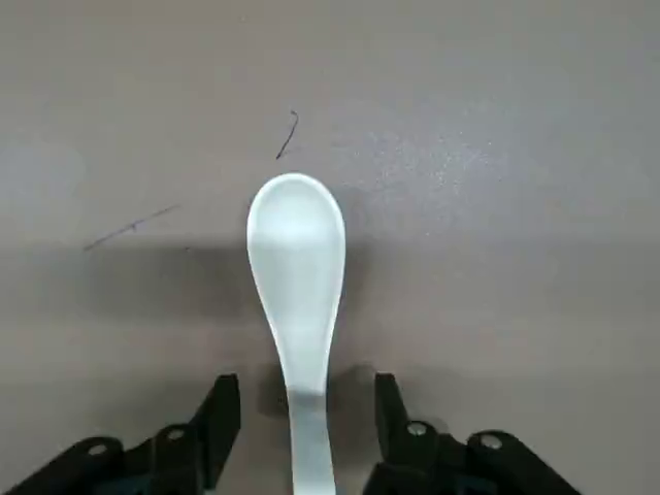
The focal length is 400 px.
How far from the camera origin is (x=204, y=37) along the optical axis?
0.506ft

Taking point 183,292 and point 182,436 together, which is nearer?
point 182,436

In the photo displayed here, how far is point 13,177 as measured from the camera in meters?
0.158

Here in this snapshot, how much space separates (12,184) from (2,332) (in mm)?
61

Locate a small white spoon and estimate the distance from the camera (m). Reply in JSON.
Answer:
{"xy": [297, 277], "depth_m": 0.152}

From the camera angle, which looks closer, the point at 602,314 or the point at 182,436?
the point at 182,436

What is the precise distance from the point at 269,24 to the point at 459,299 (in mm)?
131

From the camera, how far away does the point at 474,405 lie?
162 mm

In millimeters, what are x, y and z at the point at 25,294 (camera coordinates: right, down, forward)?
(-125, 18, 161)

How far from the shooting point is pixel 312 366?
0.154 m

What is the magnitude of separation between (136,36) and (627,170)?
0.654 feet

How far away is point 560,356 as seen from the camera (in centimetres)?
16.0

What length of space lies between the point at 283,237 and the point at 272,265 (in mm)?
11

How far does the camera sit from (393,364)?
6.35 inches

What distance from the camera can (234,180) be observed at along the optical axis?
158mm

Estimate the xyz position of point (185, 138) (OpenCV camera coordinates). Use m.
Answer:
(-0.058, -0.044, 0.157)

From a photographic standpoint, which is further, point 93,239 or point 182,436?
point 93,239

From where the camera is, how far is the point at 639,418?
16.2 centimetres
